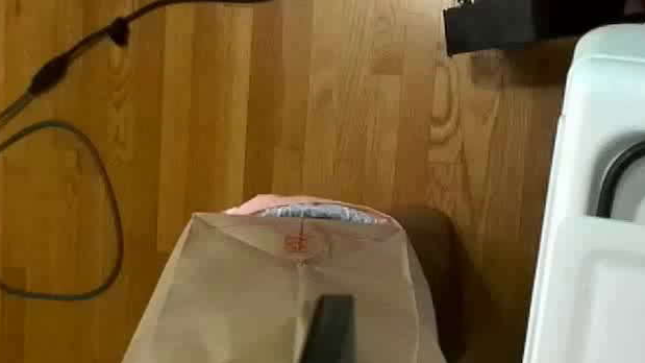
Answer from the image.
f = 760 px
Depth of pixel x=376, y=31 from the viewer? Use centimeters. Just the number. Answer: 142.8
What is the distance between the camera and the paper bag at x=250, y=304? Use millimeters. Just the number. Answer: 653
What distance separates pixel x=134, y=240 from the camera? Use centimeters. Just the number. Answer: 164.5
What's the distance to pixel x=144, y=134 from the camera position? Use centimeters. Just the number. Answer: 162.4
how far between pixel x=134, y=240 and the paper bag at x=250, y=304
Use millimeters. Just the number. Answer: 1044
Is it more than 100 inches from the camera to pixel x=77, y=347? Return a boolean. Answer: false
